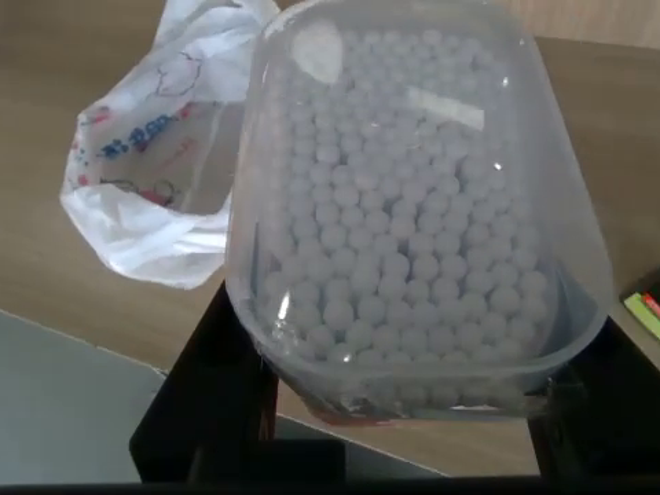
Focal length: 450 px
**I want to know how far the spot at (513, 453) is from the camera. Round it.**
0.36 metres

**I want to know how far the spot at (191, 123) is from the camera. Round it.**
0.55 metres

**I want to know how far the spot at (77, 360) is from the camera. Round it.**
1.31 metres

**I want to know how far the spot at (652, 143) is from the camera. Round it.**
0.45 metres

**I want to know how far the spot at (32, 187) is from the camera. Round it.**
0.59 metres

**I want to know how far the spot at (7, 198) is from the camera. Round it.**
0.59 metres

